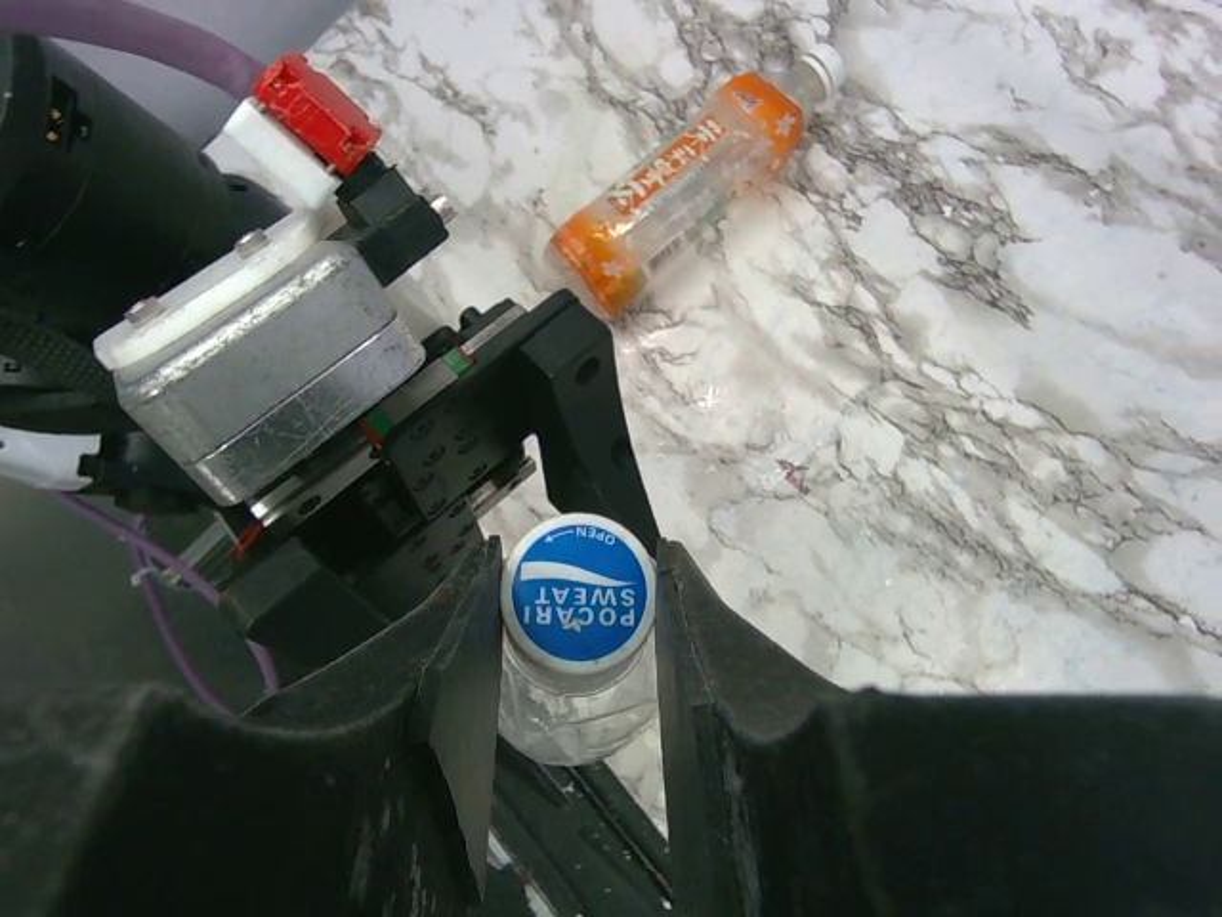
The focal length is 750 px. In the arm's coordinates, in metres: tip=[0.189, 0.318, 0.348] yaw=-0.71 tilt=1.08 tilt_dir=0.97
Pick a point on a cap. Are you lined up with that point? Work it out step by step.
Cap: at (579, 574)
Going straight down, the gripper lands at: (587, 562)
Gap right in the image ≈ 0.003 m
Gap up in the image ≈ -0.003 m
Image right, in the arm's axes = (cos(yaw), sin(yaw)) = (cos(-0.71), sin(-0.71)) = (0.758, -0.652)
Image up, in the arm's axes = (-sin(yaw), cos(yaw)) = (0.652, 0.758)
Move = gap right · image right + gap up · image up = 0.003 · (0.758, -0.652) + (-0.003) · (0.652, 0.758) = (0.000, -0.004) m
Target = tip + move = (0.189, 0.318) + (0.000, -0.004) = (0.189, 0.314) m
Length of the move = √(0.000² + (-0.004)²) = 0.004 m
Lined up (within 0.02 m)? 0.004 < 0.02, so yes
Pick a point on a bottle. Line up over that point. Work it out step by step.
Bottle: at (634, 230)
Going straight down, the gripper lands at: (587, 562)
Gap right in the image ≈ -0.040 m, after correcting for the viewing angle (in raw pixels, the point is right of the landing spot)
Gap up in the image ≈ 0.223 m
Image right, in the arm's axes = (cos(yaw), sin(yaw)) = (cos(-0.71), sin(-0.71)) = (0.758, -0.652)
Image up, in the arm's axes = (-sin(yaw), cos(yaw)) = (0.652, 0.758)
Move = gap right · image right + gap up · image up = -0.040 · (0.758, -0.652) + 0.223 · (0.652, 0.758) = (0.115, 0.195) m
Target = tip + move = (0.189, 0.318) + (0.115, 0.195) = (0.304, 0.513) m
Length of the move = √(0.115² + 0.195²) = 0.226 m
Already lined up (within 0.02 m)? 0.226 ≥ 0.02, so no
